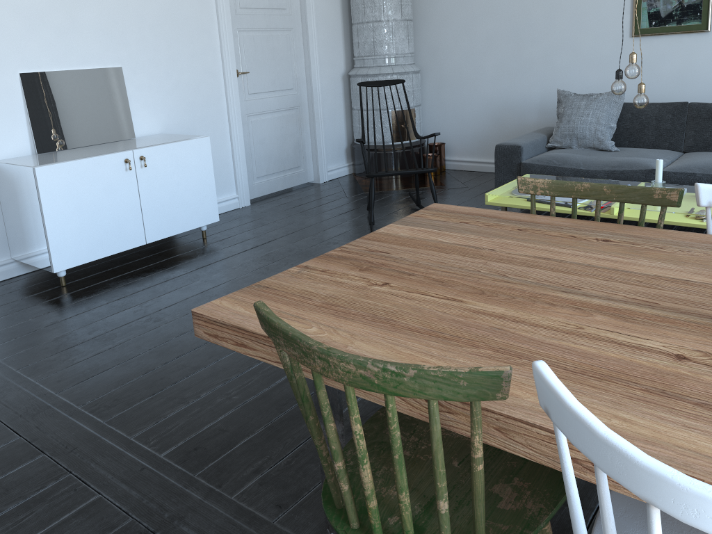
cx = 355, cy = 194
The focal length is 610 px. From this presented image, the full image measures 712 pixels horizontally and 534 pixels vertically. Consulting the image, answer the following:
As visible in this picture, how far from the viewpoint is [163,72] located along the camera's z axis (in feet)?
15.0

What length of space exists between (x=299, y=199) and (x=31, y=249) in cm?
230

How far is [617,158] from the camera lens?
4.34 m

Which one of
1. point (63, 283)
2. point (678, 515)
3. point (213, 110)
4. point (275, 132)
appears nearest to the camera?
point (678, 515)

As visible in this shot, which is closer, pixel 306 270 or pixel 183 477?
pixel 306 270

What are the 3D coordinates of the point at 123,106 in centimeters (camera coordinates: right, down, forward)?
(-163, -61, 430)

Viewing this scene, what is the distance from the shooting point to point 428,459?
121cm

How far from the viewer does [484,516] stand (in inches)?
36.5

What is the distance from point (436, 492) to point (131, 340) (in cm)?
227

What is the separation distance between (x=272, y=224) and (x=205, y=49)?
1.50 metres

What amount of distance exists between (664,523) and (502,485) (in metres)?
0.27

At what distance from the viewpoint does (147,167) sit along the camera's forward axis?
153 inches

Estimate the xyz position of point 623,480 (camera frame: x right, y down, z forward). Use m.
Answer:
(0.28, 0.30, 0.64)

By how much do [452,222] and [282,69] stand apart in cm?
406

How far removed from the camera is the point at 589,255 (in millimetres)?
1498

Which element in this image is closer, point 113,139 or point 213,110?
point 113,139

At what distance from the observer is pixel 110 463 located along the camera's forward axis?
6.41 ft

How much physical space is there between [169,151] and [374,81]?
5.78ft

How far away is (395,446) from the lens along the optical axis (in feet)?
2.92

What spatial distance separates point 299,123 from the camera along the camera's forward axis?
230 inches

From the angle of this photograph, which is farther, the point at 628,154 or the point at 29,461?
the point at 628,154

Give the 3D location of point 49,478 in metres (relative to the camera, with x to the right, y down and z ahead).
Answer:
(-0.96, 0.89, 1.91)

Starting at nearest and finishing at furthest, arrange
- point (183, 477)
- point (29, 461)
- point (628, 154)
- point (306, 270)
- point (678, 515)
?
1. point (678, 515)
2. point (306, 270)
3. point (183, 477)
4. point (29, 461)
5. point (628, 154)
